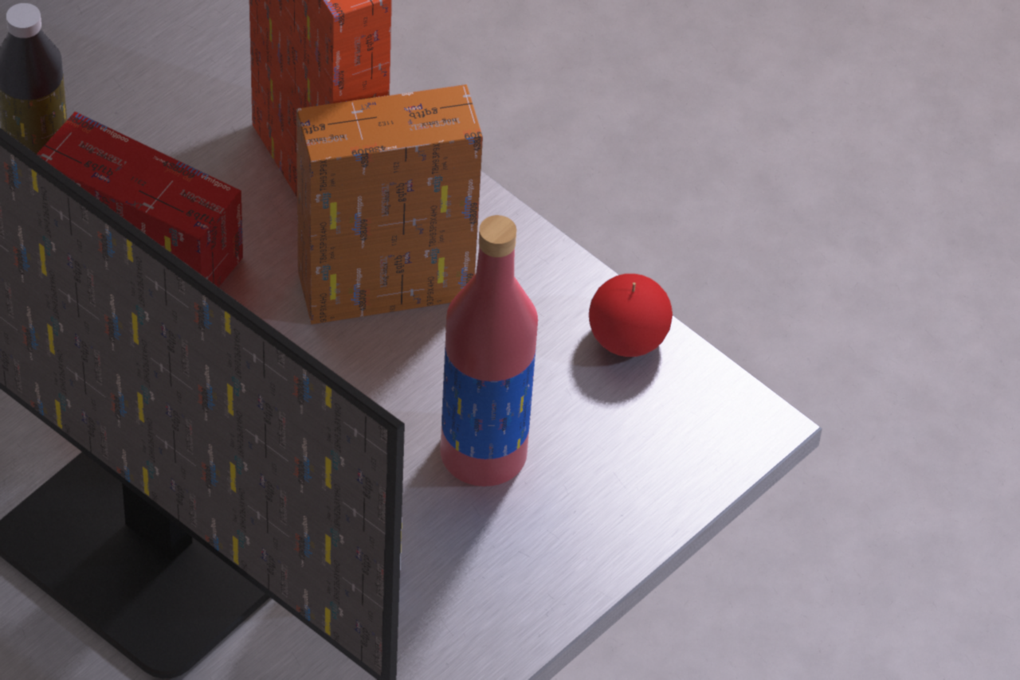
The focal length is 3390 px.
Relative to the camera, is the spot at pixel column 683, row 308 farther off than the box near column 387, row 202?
Yes

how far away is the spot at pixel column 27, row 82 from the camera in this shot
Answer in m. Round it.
3.0 meters

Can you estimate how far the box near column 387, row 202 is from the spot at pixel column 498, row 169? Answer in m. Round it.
1.2 meters

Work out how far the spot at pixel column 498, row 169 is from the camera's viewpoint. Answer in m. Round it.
4.1 meters

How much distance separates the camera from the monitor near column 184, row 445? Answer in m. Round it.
2.7 meters

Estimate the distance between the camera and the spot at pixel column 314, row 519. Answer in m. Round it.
2.6 meters

